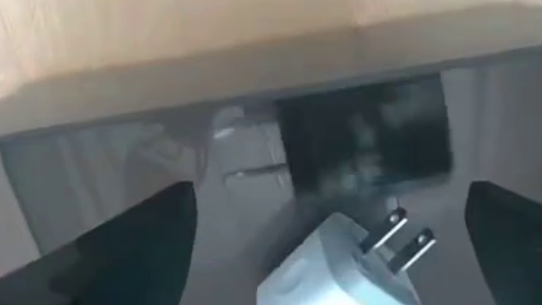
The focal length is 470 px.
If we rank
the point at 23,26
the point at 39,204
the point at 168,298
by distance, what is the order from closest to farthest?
the point at 168,298, the point at 23,26, the point at 39,204

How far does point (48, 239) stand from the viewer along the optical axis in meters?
0.154

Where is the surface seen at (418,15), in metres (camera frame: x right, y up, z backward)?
(0.043, 0.040, -0.134)

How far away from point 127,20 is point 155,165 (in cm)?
4.4

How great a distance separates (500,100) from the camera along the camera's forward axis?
0.144m

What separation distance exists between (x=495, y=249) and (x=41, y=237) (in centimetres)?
13.4

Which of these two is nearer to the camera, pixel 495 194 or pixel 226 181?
pixel 495 194

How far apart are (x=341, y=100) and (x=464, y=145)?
44mm

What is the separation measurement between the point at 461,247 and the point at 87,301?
0.137m

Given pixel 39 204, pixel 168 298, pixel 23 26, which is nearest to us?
pixel 168 298

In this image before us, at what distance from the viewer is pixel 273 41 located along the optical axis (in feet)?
0.440

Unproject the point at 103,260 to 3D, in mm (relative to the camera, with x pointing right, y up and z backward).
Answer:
(-25, -16, -70)

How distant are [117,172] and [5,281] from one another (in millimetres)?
83

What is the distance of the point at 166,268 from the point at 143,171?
57 mm

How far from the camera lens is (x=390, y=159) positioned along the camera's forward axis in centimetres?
14.9

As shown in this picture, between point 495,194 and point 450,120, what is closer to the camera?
point 495,194

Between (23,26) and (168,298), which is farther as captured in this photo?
(23,26)

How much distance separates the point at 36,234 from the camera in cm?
15.3

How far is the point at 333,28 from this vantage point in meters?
0.134

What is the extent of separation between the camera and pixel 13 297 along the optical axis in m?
0.059

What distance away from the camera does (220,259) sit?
0.160m

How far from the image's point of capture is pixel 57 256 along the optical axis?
0.072 m

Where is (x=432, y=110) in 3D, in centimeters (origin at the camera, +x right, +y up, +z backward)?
(5.0, 1.3, -14.4)
